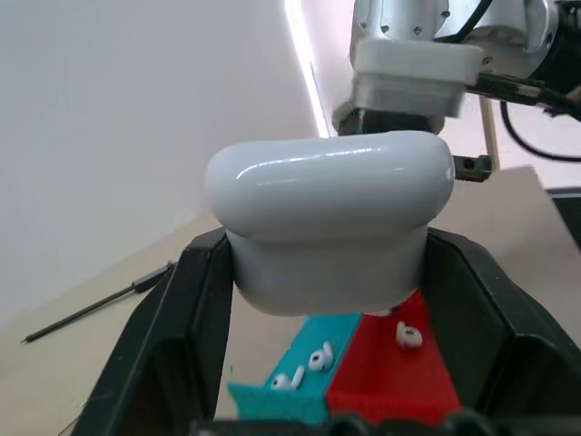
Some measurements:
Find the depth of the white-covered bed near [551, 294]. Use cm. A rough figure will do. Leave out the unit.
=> can't see any white-covered bed
Locate the teal tray with one point.
=> [309, 362]
What depth does the camera see point [235, 399] at (cm)? A rough figure will do. Leave out the unit.
=> 23
